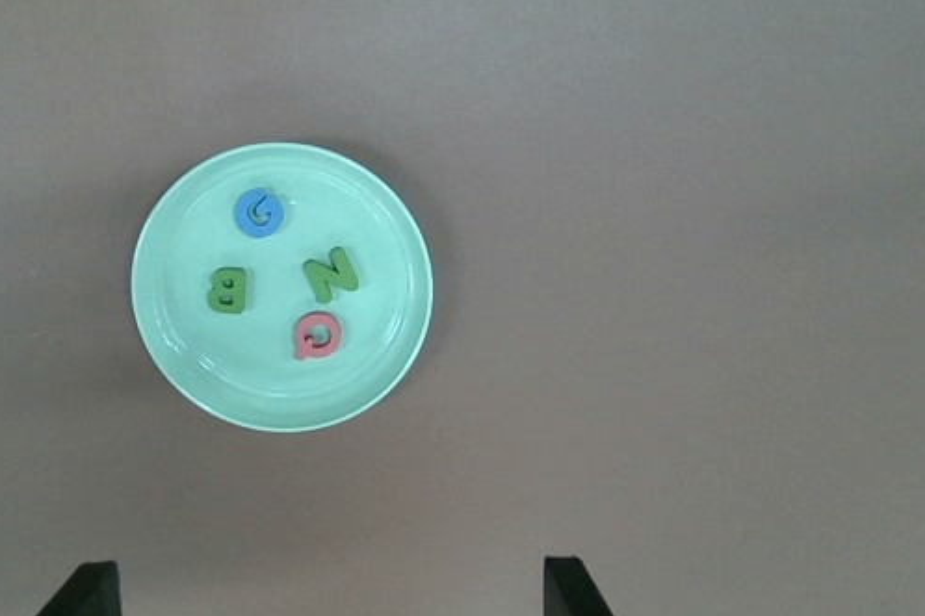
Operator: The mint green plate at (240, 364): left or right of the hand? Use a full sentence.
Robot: With the gripper as reference, the mint green plate at (240, 364) sits to the left.
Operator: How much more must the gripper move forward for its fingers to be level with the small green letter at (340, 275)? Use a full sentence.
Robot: The approach-axis offset between the TCP and the small green letter at (340, 275) is 33.5 cm.
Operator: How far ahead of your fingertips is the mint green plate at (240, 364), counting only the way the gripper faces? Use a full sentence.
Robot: The gripper's remaining advance to be level with the mint green plate at (240, 364) is 34.6 cm.
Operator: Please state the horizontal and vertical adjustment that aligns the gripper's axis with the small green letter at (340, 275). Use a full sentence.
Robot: To line the gripper up with the small green letter at (340, 275) in its own frame, it should move 1.2 cm to the left and 4.6 cm up.
